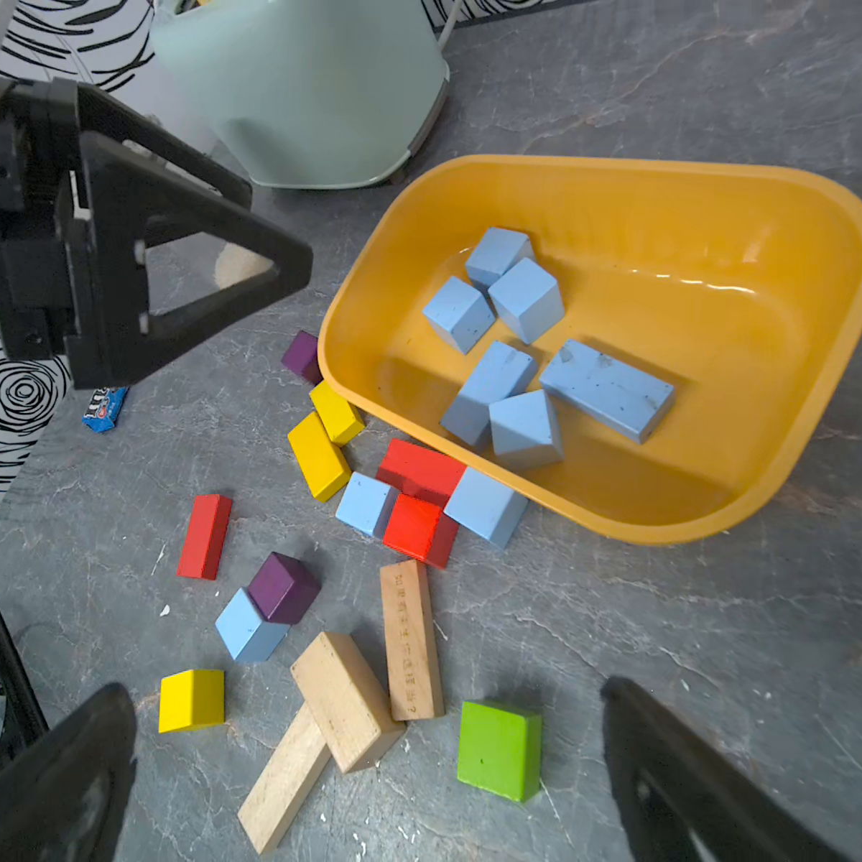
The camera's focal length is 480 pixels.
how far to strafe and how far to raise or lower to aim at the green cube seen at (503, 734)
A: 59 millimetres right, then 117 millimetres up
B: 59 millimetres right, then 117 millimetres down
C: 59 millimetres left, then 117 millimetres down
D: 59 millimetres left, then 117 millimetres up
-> B
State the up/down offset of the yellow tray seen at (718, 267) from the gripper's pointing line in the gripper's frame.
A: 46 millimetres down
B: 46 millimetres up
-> B
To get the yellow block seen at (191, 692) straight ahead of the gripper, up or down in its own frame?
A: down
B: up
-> A
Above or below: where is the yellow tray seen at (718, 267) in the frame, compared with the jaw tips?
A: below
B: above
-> B
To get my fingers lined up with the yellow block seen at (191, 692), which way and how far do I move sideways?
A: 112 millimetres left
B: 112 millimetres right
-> A
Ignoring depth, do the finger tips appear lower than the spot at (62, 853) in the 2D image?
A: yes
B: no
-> B
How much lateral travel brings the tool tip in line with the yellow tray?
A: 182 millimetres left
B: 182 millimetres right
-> B
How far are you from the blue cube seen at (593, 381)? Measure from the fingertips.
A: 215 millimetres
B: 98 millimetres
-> A
